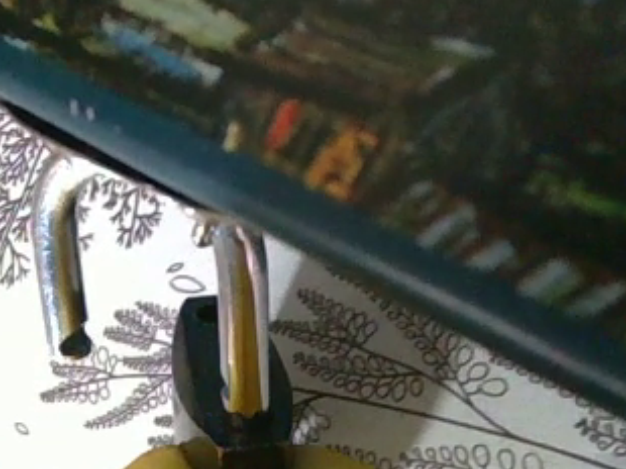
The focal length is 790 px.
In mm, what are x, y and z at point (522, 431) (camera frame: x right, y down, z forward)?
(26, 25, 104)

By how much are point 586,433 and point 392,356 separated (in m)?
0.026

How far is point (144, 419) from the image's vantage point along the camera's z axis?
0.123 m

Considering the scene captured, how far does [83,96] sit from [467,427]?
0.249ft

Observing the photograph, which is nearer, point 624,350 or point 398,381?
point 624,350

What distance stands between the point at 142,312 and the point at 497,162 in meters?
0.093

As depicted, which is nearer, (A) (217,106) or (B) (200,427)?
(A) (217,106)

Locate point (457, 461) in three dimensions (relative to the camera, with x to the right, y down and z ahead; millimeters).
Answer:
(19, 30, 106)

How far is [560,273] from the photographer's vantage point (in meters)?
0.041

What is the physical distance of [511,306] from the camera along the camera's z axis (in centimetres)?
4.1

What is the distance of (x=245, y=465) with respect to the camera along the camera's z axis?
8.6cm

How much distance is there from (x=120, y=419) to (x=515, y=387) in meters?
0.061

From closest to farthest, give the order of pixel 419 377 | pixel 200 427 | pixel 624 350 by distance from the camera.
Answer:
1. pixel 624 350
2. pixel 200 427
3. pixel 419 377

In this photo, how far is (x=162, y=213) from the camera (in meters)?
0.127

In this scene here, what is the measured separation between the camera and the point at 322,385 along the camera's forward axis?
4.49 inches

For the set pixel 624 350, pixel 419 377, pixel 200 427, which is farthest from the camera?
pixel 419 377

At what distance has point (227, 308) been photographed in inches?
3.29

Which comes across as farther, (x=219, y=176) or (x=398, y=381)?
(x=398, y=381)

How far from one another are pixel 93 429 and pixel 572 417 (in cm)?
7.2

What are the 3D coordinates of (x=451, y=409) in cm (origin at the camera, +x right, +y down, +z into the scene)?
(1.8, 2.3, 10.8)

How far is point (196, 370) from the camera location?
92 millimetres

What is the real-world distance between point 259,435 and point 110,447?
0.048 m

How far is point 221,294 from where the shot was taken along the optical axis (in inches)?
3.29
